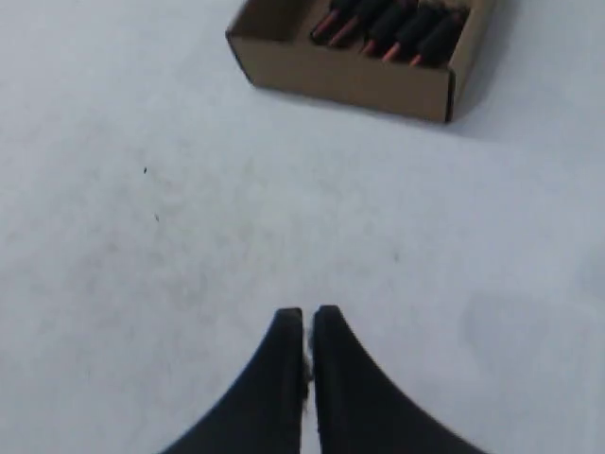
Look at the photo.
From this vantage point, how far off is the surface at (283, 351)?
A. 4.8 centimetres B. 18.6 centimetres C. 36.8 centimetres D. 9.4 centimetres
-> D. 9.4 centimetres
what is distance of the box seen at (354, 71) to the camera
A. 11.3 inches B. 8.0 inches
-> A. 11.3 inches
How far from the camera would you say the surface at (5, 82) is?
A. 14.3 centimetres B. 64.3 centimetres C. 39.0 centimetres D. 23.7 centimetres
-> C. 39.0 centimetres
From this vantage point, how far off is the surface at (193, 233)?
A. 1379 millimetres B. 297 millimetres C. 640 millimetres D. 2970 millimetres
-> B. 297 millimetres
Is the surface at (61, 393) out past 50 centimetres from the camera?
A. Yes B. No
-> B. No
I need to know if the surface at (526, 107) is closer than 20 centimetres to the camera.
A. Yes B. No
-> B. No
